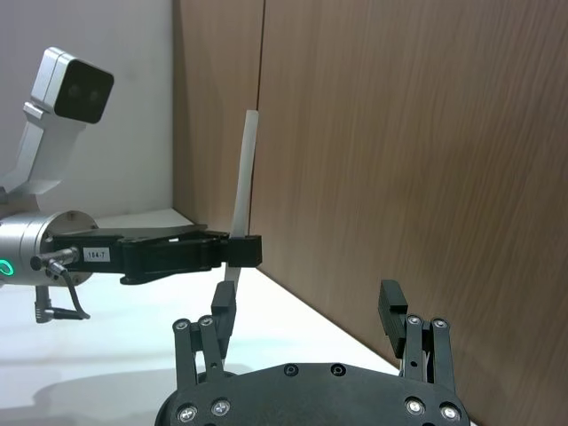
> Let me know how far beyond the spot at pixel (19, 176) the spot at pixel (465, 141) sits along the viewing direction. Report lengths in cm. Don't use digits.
twelve centimetres
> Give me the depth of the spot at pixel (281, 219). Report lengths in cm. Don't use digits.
sixty-three centimetres
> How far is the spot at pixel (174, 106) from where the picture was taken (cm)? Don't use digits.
eighty-eight centimetres
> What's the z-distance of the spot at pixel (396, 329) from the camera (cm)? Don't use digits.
fifteen centimetres
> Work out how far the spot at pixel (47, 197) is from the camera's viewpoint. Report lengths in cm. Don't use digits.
seventy-eight centimetres
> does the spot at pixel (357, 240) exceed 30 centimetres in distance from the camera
yep
